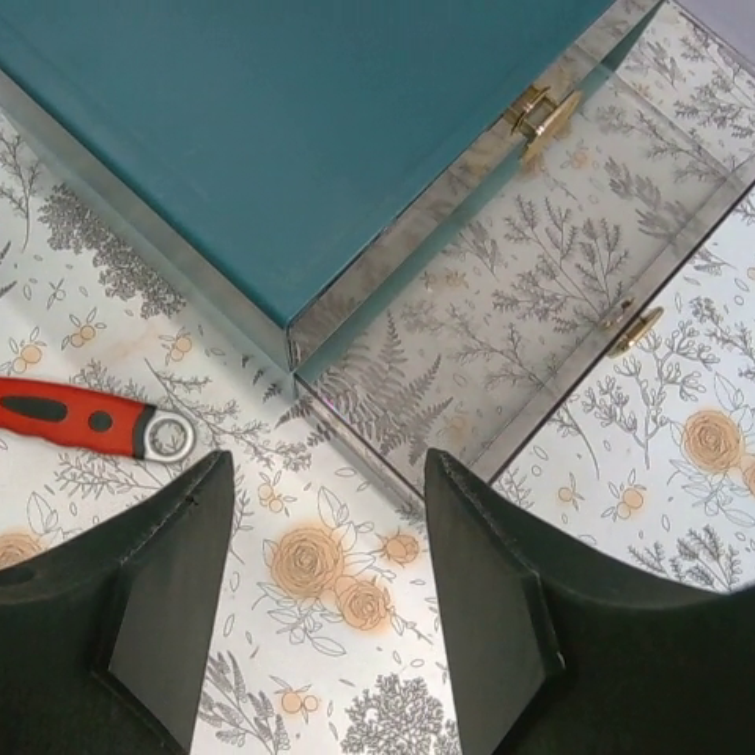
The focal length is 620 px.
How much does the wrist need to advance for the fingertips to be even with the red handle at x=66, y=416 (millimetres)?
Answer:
136 millimetres.
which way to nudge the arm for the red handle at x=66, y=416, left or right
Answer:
My answer: left.
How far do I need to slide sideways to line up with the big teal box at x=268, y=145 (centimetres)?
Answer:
Estimate: 2.5 centimetres left.
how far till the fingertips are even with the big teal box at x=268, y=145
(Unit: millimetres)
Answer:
Looks like 143 millimetres.
